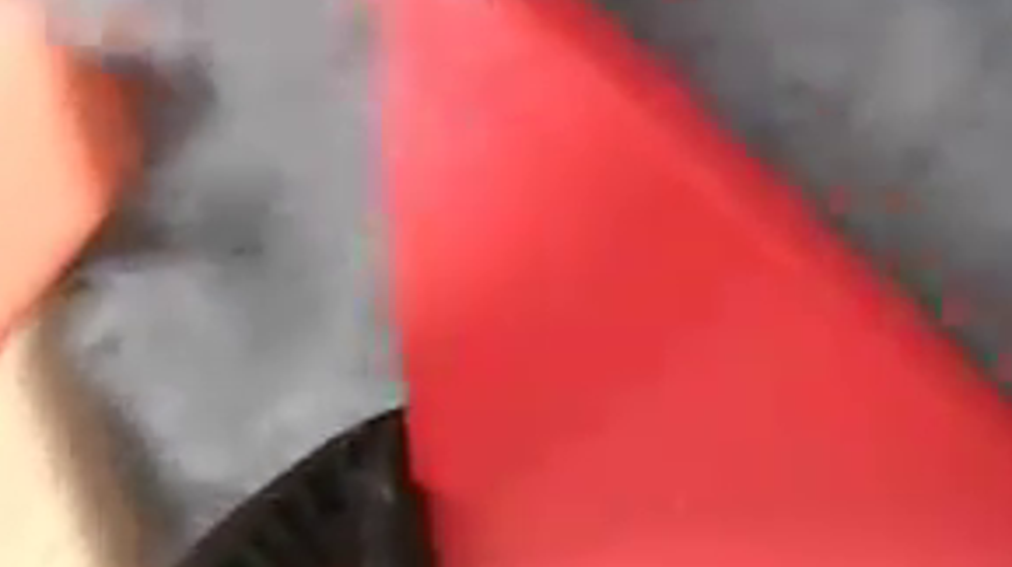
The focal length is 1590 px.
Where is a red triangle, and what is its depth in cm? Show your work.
Location: (737, 502)
Endpoints: (412, 421), (970, 372)
Size in pixels = √((970 - 412)² + (421 - 372)²) = 560 px
Real size ≈ 3.8 cm
Depth = focal length · real size / size in pixels = 1590 · 3.8 / 560 = 10.8 cm
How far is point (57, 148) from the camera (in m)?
0.103
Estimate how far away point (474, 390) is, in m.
0.107
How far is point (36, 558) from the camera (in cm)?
11.9
